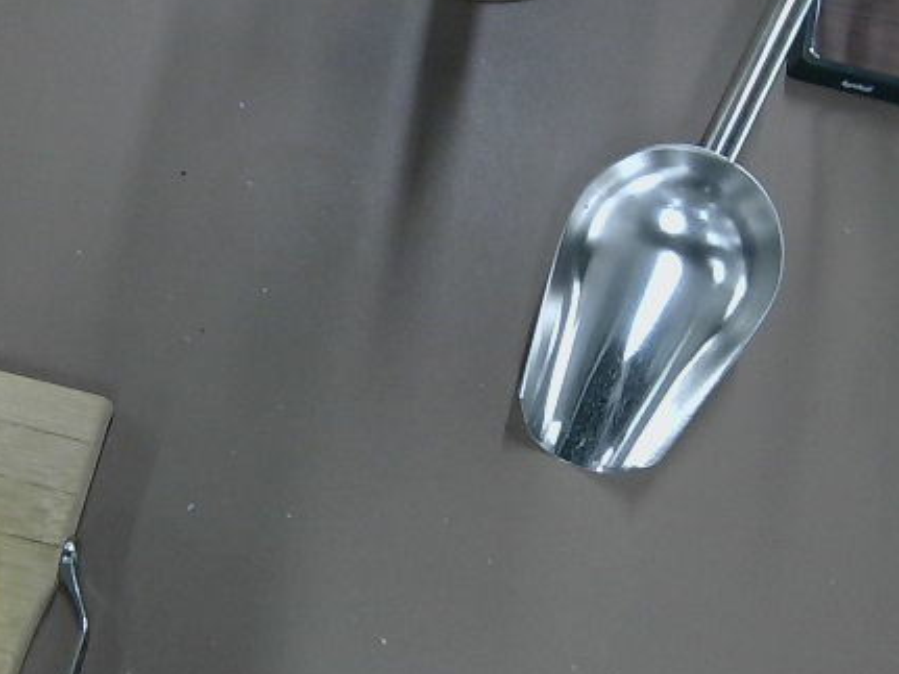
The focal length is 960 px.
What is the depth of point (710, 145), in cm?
45.3
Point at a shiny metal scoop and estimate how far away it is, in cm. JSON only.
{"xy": [660, 293], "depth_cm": 42.5}
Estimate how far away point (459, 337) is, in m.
0.449
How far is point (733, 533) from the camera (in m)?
0.442
